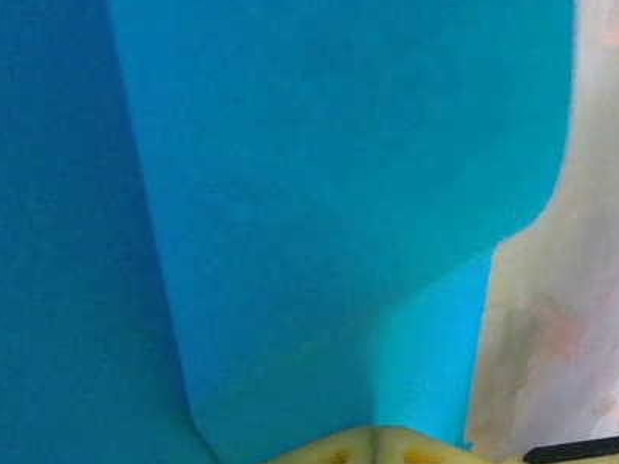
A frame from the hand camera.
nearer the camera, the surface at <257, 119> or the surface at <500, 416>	surface at <257, 119>
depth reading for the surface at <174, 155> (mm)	62
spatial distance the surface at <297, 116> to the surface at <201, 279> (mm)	21
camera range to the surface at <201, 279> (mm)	69
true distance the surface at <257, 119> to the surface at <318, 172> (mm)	11
